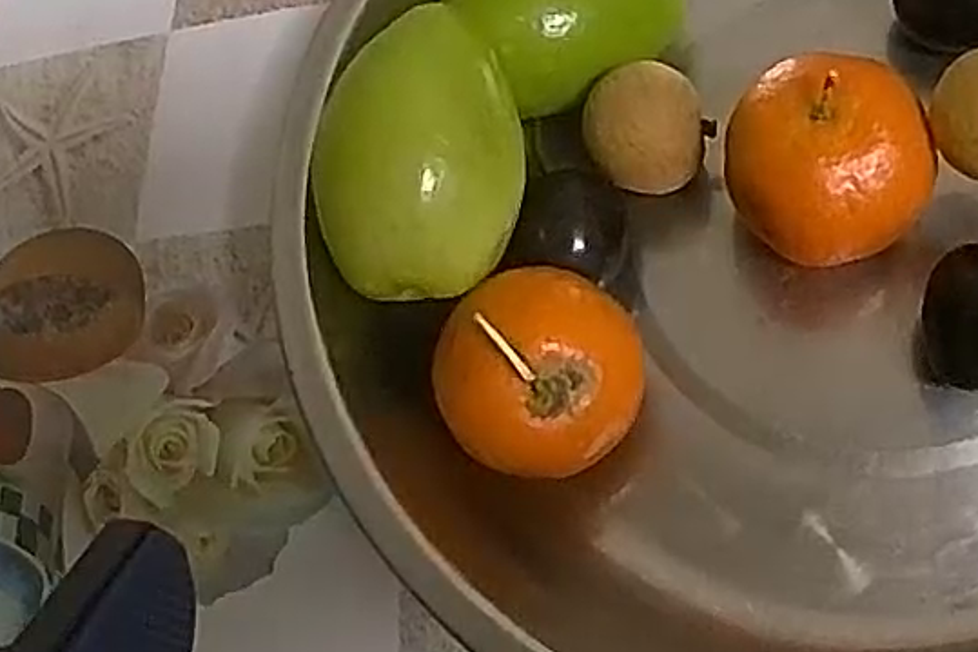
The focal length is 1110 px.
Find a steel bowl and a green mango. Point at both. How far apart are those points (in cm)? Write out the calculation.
Steel bowl: pixel (833, 574), depth ~ 19.2 cm
Green mango: pixel (420, 149), depth ~ 18.8 cm
Difference across the image ~ 10.5 cm
Depth difference = 19.2 - 18.8 = 0.4 cm
Total distance = sqrt(difference across the image**2 + depth difference**2) = sqrt(10.5**2 + 0.4**2) = 10.5 cm
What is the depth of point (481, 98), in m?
0.195
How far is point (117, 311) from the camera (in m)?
0.232
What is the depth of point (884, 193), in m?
0.196
